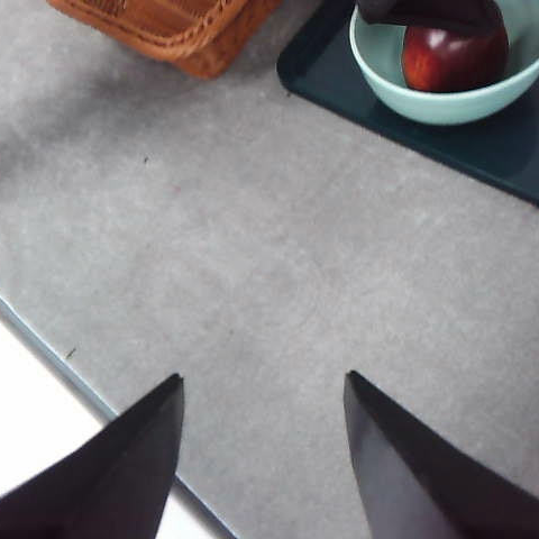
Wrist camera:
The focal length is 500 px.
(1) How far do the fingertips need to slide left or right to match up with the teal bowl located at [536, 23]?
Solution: 164 mm right
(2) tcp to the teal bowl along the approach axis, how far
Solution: 232 mm
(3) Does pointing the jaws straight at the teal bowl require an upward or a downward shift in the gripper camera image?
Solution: up
